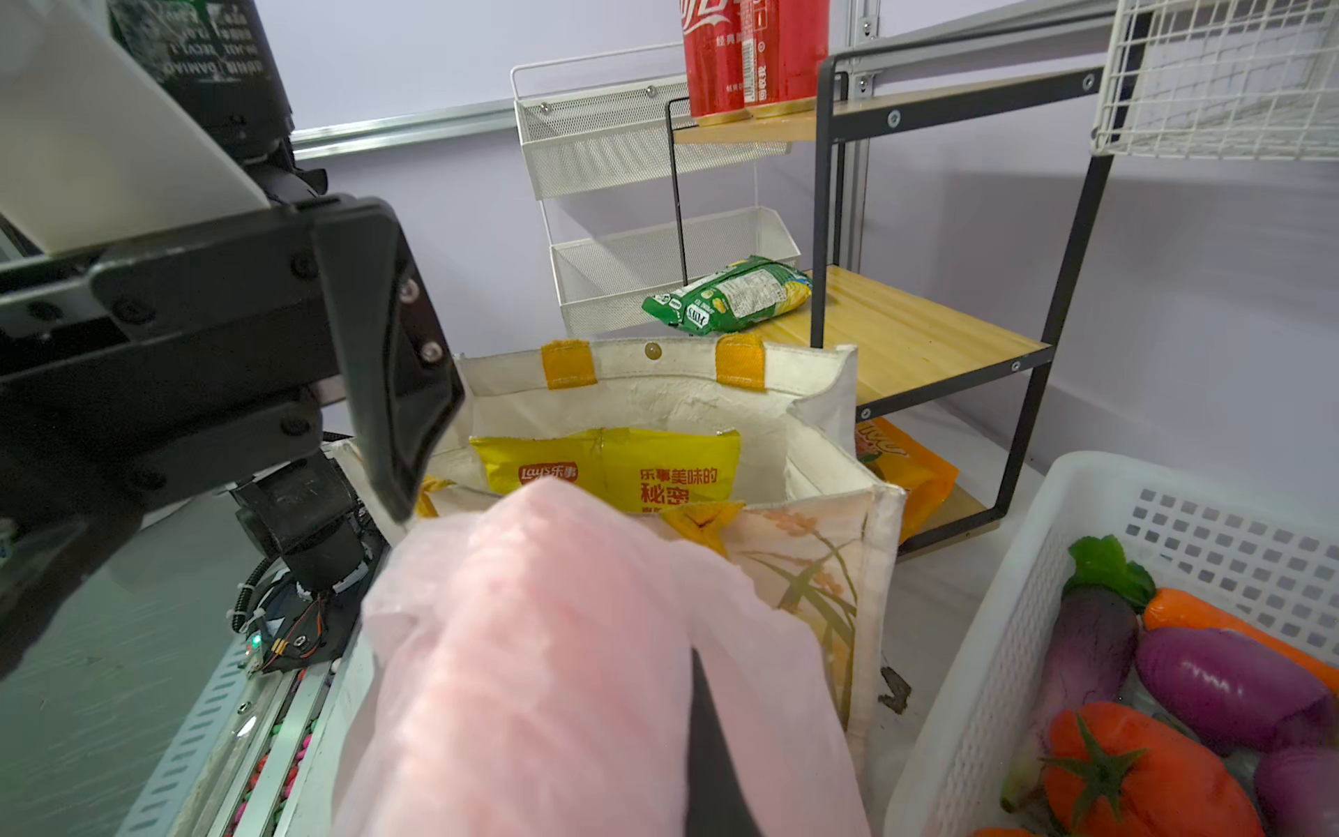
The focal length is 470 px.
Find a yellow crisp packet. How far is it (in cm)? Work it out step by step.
Location: (648, 472)
Edge pixels: (485, 470), (736, 470)
Size in the image = 736 - 485 = 251 px
Physical size ≈ 16.3 cm
Depth = focal length × physical size / size in the image = 470 × 16.3 / 251 = 30.5 cm
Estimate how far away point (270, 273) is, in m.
0.12
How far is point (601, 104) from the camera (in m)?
0.61
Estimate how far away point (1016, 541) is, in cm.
30.0
